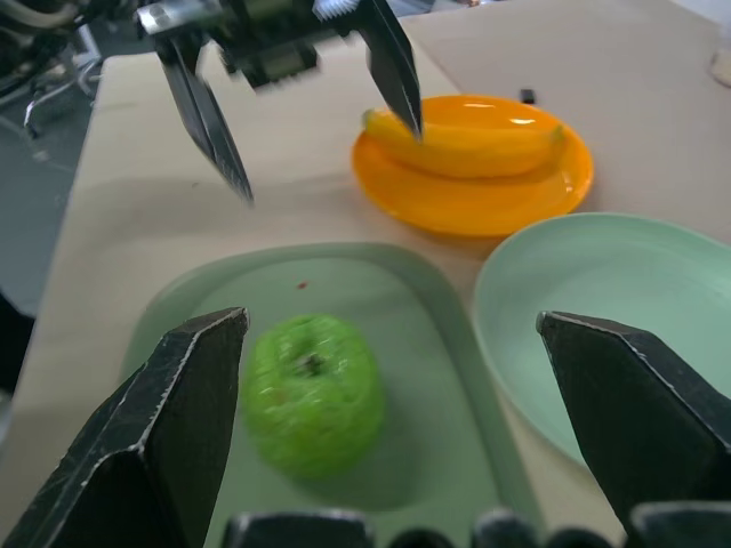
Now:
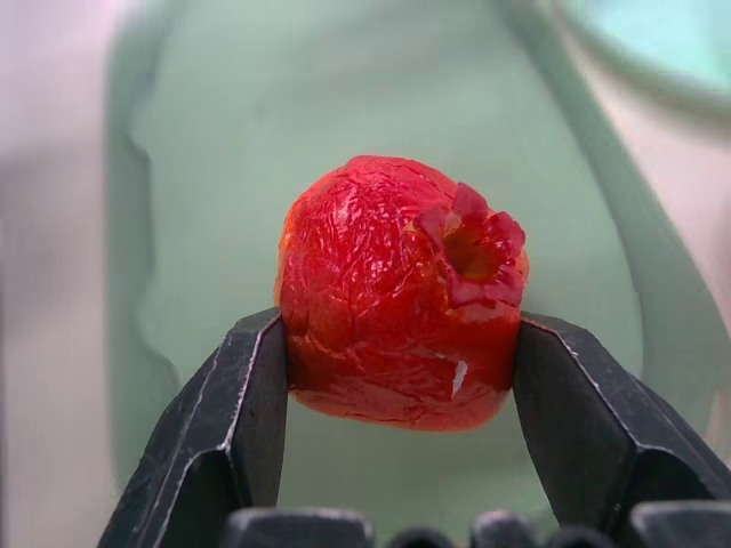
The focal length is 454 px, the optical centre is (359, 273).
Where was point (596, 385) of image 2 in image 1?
on the gripper
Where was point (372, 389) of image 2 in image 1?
moved
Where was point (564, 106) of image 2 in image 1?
[485, 440]
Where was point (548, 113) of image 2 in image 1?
[472, 444]
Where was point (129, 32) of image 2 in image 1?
[157, 301]
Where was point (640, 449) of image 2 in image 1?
on the gripper
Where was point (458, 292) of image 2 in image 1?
out of view
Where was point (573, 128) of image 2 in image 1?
[490, 463]
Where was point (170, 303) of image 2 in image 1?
out of view
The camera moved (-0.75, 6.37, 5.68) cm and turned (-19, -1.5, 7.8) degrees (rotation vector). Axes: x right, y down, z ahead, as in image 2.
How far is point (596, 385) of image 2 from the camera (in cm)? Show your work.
Same point in image 1: it moves with the camera, so can't triangulate
Estimated depth ≈ 6.6 cm
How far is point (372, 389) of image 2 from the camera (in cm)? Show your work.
Same point in image 1: it moved, so can't triangulate
Estimated depth ≈ 8.4 cm
